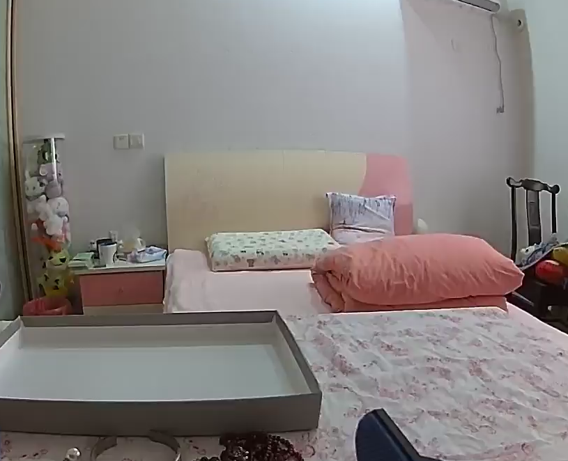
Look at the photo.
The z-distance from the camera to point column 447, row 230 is 2.84 m.
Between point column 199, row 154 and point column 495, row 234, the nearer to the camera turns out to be point column 199, row 154.
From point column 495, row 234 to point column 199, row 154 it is 2.18 m.
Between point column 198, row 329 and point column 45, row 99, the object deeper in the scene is point column 45, row 99.
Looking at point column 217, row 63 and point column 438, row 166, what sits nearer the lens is point column 217, row 63.
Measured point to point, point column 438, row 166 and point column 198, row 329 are 2.61 m apart.
